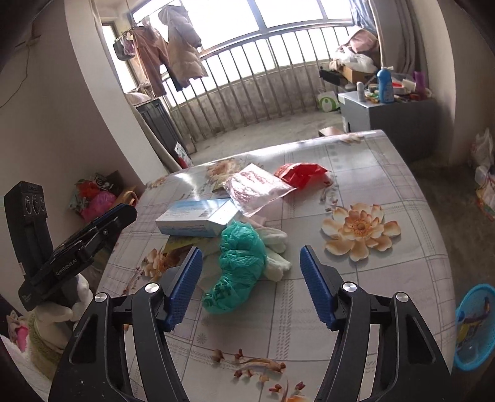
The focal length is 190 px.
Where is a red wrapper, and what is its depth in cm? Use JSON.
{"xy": [296, 175], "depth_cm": 31.3}
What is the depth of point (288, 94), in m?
1.900
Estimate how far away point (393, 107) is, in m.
0.658
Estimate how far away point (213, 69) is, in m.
1.739
